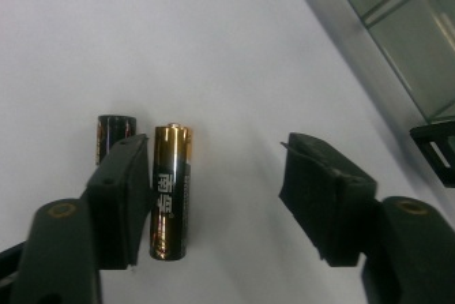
In the real world, the longest dimension of the black-gold battery seen at (173, 139) is about two inches.
Seen from the camera, the black-gold battery seen at (173, 139) lies at a depth of four inches.
